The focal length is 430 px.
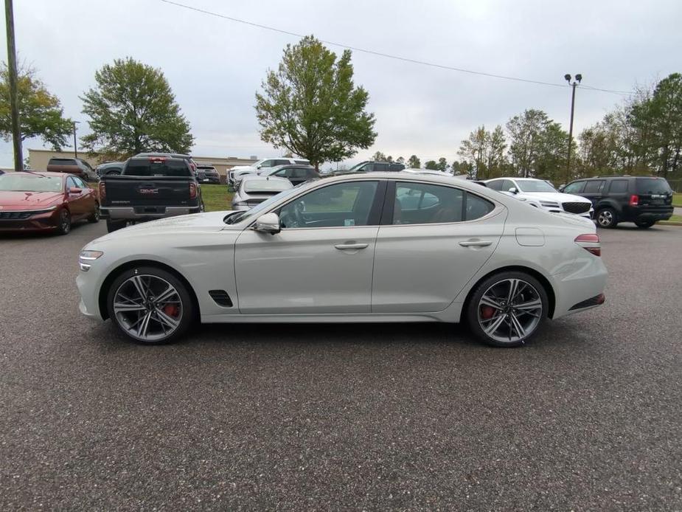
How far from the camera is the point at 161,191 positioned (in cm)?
889

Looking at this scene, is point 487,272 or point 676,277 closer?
point 487,272

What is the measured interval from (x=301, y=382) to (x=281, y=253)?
1.12m

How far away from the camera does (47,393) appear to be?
301cm

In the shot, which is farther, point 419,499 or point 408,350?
point 408,350

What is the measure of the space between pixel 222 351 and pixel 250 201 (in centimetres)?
659

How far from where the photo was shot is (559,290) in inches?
154

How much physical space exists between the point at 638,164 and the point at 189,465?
180 ft

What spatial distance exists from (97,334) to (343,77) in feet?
106

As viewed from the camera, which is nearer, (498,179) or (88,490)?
(88,490)

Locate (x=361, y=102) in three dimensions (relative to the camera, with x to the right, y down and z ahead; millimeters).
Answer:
(1628, -12123, 33875)

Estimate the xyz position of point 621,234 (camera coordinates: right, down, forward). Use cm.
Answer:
(839, -63, 1283)

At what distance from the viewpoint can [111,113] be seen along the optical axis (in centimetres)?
4544

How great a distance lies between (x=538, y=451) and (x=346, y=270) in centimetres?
196

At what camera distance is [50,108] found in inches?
1640

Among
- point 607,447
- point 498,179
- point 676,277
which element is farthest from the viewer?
point 498,179

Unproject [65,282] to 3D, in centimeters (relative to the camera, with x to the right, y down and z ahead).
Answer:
(-384, 38, 599)

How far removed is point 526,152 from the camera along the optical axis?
200 feet

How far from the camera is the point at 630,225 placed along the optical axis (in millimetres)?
16094

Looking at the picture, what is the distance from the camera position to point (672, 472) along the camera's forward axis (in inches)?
90.1

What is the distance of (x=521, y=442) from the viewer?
101 inches

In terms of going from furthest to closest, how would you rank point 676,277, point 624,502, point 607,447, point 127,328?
point 676,277 > point 127,328 > point 607,447 > point 624,502

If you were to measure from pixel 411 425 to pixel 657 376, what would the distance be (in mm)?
2188
